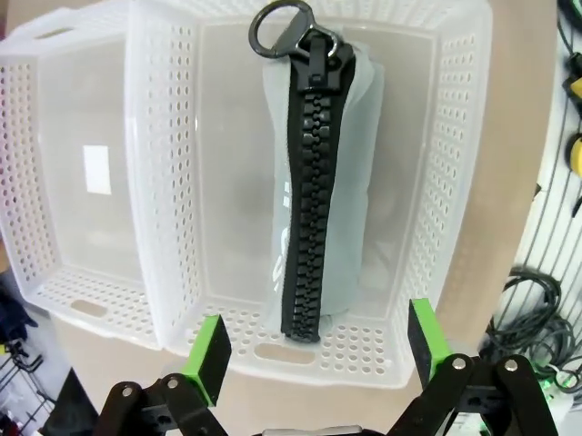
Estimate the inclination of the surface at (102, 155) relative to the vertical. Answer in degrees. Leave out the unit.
89
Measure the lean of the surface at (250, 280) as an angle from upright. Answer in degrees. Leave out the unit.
90
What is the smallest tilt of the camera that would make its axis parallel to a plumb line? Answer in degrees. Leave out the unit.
24
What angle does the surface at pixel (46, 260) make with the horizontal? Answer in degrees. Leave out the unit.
82
